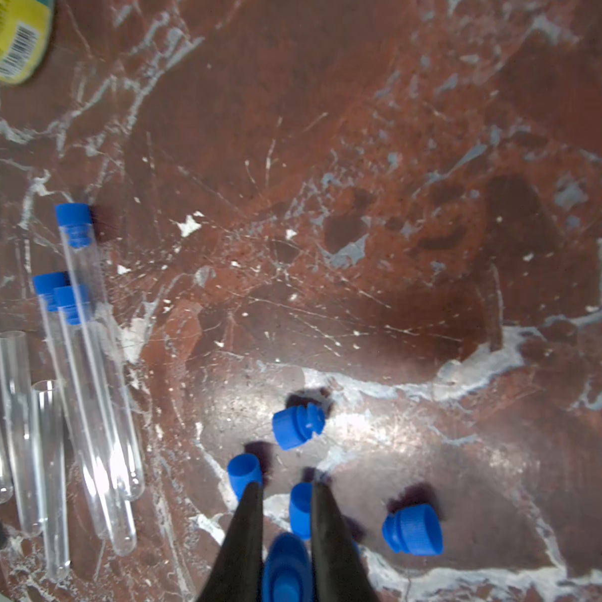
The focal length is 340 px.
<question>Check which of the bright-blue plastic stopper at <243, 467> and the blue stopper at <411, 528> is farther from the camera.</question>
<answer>bright-blue plastic stopper</answer>
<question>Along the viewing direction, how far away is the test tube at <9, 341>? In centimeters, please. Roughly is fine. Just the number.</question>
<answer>23</answer>
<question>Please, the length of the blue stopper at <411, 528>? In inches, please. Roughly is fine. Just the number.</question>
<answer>1</answer>
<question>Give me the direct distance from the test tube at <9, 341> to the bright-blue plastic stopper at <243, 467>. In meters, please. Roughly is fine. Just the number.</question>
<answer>0.19</answer>
